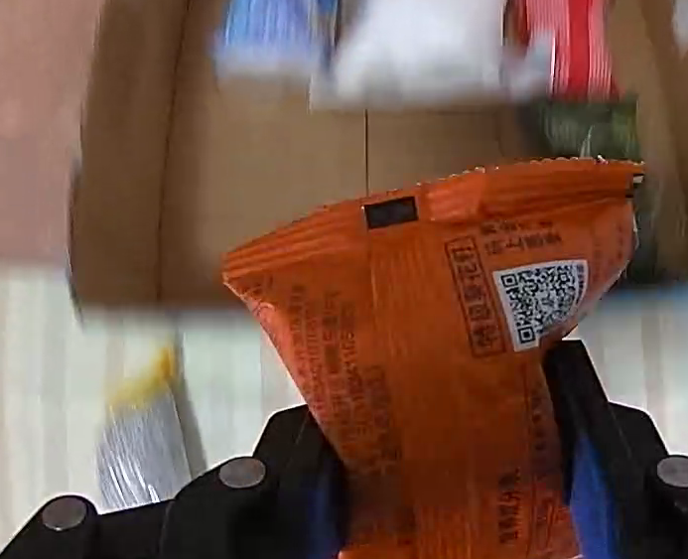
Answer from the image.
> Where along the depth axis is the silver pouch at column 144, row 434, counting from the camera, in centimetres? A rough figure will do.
33 centimetres
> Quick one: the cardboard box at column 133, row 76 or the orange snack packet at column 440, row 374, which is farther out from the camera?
the cardboard box
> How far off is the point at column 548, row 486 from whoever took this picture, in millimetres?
94 millimetres
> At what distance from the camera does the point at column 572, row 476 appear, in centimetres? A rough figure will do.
9 centimetres
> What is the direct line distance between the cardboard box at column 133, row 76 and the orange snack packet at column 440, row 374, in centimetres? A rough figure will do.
26 centimetres
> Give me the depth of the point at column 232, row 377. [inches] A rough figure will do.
13 inches
